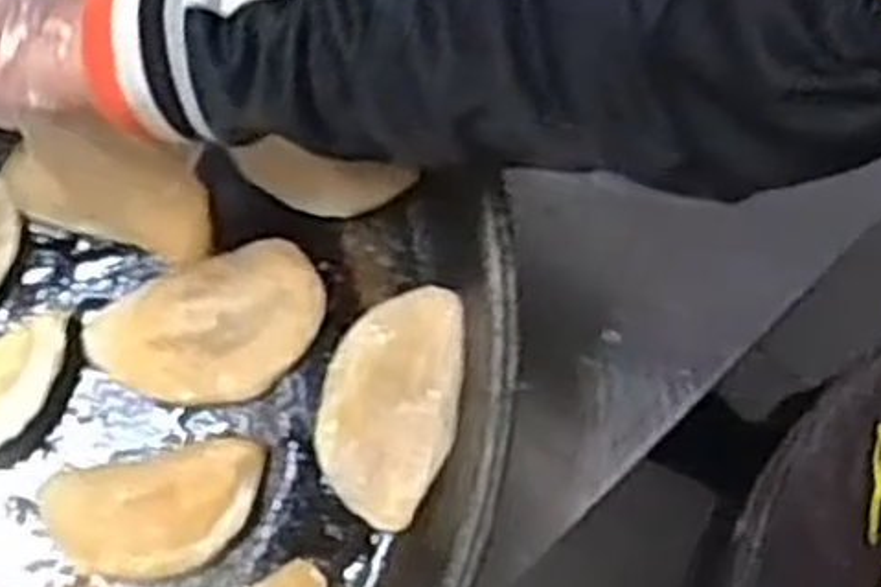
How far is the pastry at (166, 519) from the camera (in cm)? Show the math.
Endpoints: (40, 515), (266, 464)
True size ≈ 9.6 cm
Size in the image = √((266 - 40)² + (515 - 464)²) = 232 px
Focal length ≈ 1320 px
Distance = focal length · true size / size in the image = 1320 · 9.6 / 232 = 54.6 cm
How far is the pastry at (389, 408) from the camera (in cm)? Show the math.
Endpoints: (430, 285), (381, 532)
True size ≈ 10.6 cm
Size in the image = √((430 - 381)² + (532 - 285)²) = 252 px
Distance = focal length · true size / size in the image = 1320 · 10.6 / 252 = 55.5 cm
